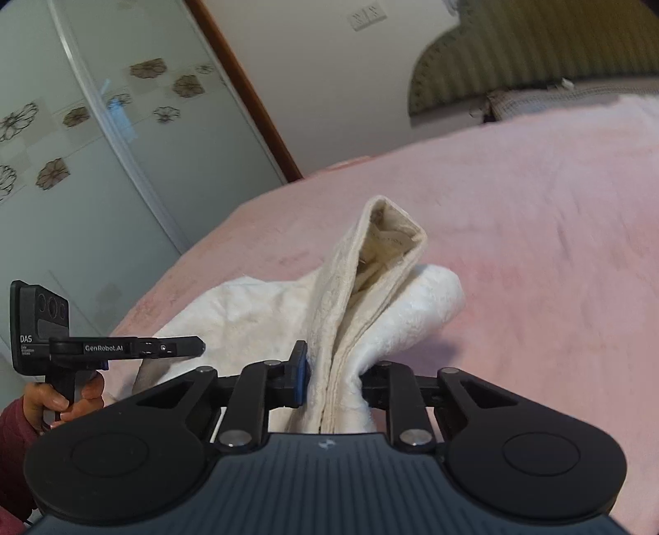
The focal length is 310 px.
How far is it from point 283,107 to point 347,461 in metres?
1.75

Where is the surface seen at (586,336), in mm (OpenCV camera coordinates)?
(165, 39, 144)

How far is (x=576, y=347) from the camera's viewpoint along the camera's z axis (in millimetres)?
141

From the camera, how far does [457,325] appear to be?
8.40 inches

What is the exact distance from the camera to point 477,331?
0.651ft

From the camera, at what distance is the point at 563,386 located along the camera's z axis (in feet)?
0.42

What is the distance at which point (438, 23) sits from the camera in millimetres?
920

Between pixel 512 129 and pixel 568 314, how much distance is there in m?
0.49

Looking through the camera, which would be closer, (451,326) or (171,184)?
(451,326)

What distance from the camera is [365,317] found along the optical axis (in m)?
0.12

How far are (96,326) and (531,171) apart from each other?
1.20 meters

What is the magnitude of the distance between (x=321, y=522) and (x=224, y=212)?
1436 millimetres

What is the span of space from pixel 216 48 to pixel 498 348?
74.19 inches

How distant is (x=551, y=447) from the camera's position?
4.4 centimetres

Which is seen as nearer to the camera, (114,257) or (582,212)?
(582,212)

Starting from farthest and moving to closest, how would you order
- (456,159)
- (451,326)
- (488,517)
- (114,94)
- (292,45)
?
(292,45)
(114,94)
(456,159)
(451,326)
(488,517)

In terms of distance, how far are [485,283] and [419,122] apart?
129.9cm

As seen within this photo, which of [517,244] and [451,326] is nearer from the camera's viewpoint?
[451,326]

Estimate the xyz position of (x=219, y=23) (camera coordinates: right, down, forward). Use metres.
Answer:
(-0.626, -1.434, 1.215)

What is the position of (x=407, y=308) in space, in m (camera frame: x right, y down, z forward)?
(0.033, 0.013, 0.127)

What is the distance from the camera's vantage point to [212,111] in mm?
1310

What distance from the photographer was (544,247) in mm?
229

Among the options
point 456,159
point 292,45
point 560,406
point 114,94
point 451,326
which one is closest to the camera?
point 560,406
